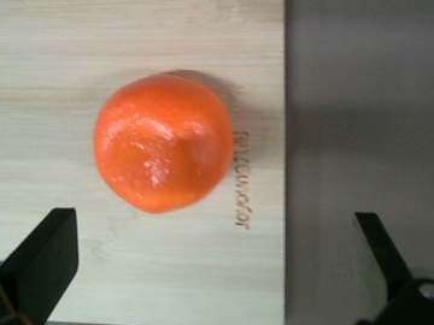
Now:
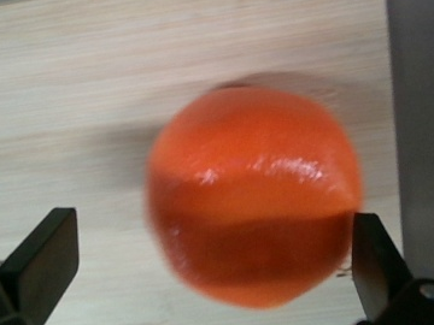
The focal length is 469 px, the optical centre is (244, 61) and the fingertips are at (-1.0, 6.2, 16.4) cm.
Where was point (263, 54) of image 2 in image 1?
[200, 55]
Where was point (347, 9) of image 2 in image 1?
[258, 34]
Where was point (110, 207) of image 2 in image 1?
[83, 147]
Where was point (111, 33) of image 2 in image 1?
[103, 26]
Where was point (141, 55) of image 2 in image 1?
[121, 44]
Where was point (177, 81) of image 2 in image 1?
[142, 65]
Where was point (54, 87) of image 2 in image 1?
[60, 56]
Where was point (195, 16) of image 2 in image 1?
[159, 23]
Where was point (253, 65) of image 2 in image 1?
[193, 62]
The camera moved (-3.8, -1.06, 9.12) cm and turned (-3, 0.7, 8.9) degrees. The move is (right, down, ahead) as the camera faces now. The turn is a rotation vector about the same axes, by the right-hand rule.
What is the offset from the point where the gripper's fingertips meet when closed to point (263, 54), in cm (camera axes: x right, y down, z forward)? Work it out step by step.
Same point in image 1: (200, 55)
Lens distortion: small
With the camera's turn undone = (200, 55) rotated by (3, -0.7, -8.9) degrees = (192, 38)
Disparity in x = 192 − 263 = -71 px
Pixels from centre = 192 − 244 = -52 px
Depth = (focal length × move right − pixels from centre × move ahead) ÷ disparity = (469 × (-3.8) − (-52) × 9.12) ÷ (-71) = (-1782.2 − (-474.24)) ÷ (-71) = -1307.96 ÷ (-71) = 18.4 cm
Right of the camera = (x − centre x) × depth ÷ focal length = (263 − 244) × 18.4 ÷ 469 = 0.7 cm
Down from the camera = (y − centre y) × depth ÷ focal length = (54 − 61) × 18.4 ÷ 469 = -0.3 cm
Offset = (right, down, depth) − fingertips = (0.7, -0.3, 18.4) − (-1.0, 6.2, 16.4) = (1.7, -6.5, 2.0) cm
Is that point where the fingertips would close? no
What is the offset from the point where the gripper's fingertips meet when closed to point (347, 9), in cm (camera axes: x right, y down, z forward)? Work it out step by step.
Same point in image 1: (258, 34)
Lens distortion: small
With the camera's turn undone = (258, 34) rotated by (3, -0.7, -8.9) degrees = (246, 8)
Disparity in x = 246 − 347 = -101 px
Pixels from centre = 246 − 244 = 2 px
Depth = (focal length × move right − pixels from centre × move ahead) ÷ disparity = (469 × (-3.8) − 2 × 9.12) ÷ (-101) = (-1782.2 − 18.24) ÷ (-101) = -1800.44 ÷ (-101) = 17.8 cm
Right of the camera = (x − centre x) × depth ÷ focal length = (347 − 244) × 17.8 ÷ 469 = 3.9 cm
Down from the camera = (y − centre y) × depth ÷ focal length = (9 − 61) × 17.8 ÷ 469 = -2.0 cm
Offset = (right, down, depth) − fingertips = (3.9, -2.0, 17.8) − (-1.0, 6.2, 16.4) = (4.9, -8.2, 1.4) cm
Is that point where the fingertips would close? no
